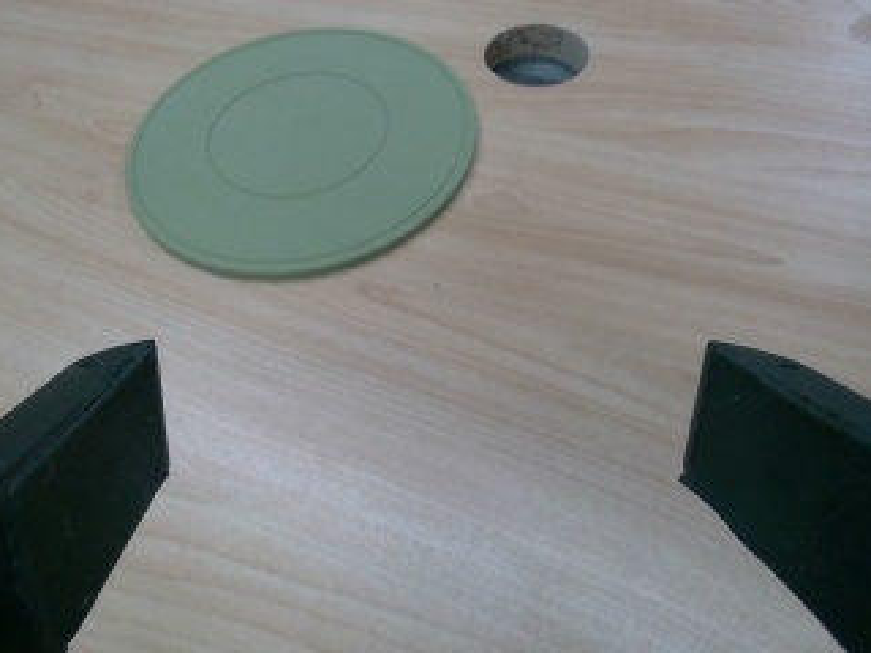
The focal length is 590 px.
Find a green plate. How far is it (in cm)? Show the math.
Position in the image: (306, 142)
Edge pixels: (132, 153), (472, 153)
Size in the image = 472 - 132 = 340 px
Actual size ≈ 15.9 cm
Distance = focal length × actual size / size in the image = 590 × 15.9 / 340 = 27.6 cm
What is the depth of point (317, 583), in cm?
17.3
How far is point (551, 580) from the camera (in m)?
0.167
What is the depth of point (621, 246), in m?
0.223
